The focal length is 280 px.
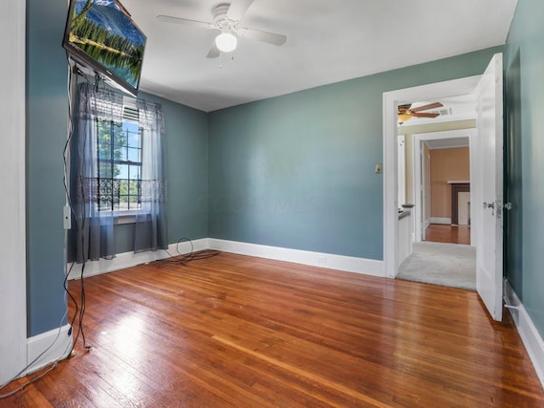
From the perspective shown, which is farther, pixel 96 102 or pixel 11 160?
pixel 96 102

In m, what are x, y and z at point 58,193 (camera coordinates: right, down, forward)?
(-1.29, -0.06, 1.63)

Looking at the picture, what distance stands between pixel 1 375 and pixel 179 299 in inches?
53.5

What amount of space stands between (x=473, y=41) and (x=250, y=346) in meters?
3.41

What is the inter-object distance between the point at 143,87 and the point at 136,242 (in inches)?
85.6

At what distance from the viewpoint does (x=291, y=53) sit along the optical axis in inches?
118

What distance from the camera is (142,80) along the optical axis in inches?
142

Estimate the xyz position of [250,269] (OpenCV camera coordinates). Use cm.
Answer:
(-29, 89, 374)

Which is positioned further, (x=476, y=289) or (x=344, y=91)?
(x=344, y=91)

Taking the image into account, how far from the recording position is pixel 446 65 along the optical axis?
3156mm

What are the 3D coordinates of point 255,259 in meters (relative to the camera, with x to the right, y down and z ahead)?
(-0.26, 0.87, 4.36)

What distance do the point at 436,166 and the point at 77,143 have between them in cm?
989

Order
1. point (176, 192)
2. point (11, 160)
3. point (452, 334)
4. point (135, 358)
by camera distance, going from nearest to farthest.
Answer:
1. point (11, 160)
2. point (135, 358)
3. point (452, 334)
4. point (176, 192)

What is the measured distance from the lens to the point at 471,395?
4.72 ft

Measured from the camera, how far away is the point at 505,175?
9.04 ft

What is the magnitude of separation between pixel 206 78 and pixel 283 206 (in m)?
2.08

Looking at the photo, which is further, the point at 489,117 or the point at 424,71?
the point at 424,71

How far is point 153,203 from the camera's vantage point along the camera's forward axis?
157 inches

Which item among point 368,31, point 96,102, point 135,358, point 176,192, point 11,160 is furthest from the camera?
point 176,192

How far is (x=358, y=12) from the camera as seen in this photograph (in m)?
2.33

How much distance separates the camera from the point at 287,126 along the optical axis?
4236mm

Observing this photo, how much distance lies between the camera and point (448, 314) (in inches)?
94.9

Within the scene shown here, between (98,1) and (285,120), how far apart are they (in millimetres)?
2944
